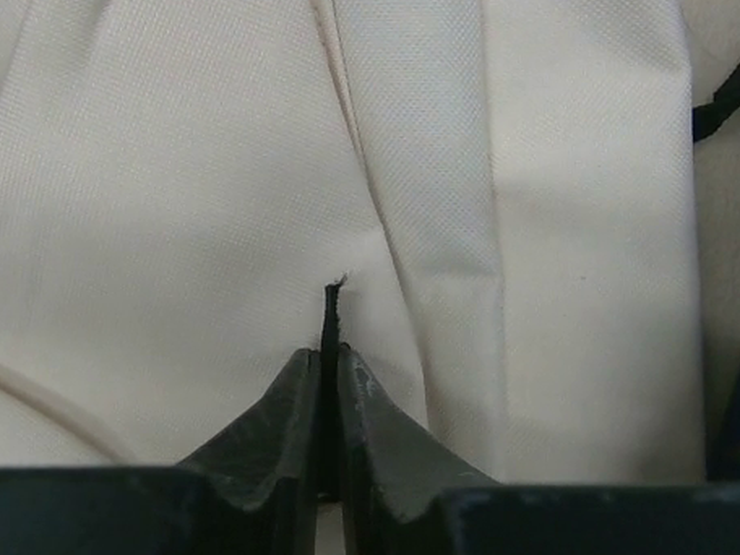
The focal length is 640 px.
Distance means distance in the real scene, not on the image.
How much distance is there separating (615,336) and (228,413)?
0.312ft

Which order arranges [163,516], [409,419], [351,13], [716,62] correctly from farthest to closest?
[716,62] > [351,13] > [409,419] > [163,516]

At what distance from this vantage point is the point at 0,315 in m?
0.153

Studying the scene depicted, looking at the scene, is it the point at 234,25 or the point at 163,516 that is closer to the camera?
the point at 163,516

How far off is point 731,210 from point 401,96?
3.91 inches

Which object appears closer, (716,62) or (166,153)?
(166,153)

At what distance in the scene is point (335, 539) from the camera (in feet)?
0.489

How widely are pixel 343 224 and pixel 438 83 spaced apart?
0.039 m

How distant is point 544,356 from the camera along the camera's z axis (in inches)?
6.11

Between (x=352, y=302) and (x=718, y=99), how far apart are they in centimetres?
11.6

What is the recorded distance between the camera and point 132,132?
150mm

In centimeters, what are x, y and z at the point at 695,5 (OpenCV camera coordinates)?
(9.0, -7.5, 18.1)

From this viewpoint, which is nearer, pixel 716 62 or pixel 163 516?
pixel 163 516

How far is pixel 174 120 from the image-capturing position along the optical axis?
0.150 meters

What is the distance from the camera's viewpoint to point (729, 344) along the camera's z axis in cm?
17.8

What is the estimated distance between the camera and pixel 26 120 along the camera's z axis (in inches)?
5.83

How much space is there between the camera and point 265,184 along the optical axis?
5.92 inches

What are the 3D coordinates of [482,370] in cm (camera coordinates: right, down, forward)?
(2.6, 2.2, 15.3)

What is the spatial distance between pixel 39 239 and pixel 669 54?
154 mm

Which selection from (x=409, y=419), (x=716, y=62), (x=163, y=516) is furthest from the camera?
(x=716, y=62)

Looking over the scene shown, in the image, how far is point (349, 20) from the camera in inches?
5.81

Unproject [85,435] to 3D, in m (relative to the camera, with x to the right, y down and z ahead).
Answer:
(-0.071, 0.040, 0.155)

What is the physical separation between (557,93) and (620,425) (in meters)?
0.081
